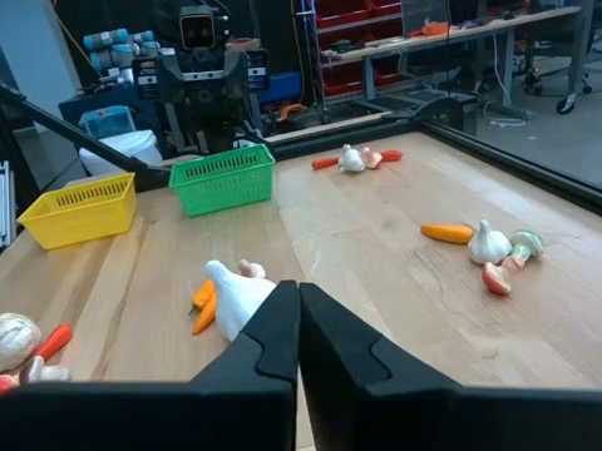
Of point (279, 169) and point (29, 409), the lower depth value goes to point (29, 409).
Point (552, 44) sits 3.545 metres from the camera.
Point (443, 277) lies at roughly 0.378 metres from the camera.
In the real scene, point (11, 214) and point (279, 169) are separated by 0.449 metres, point to point.
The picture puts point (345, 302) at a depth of 0.365 metres.
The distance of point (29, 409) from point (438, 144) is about 0.721 metres.
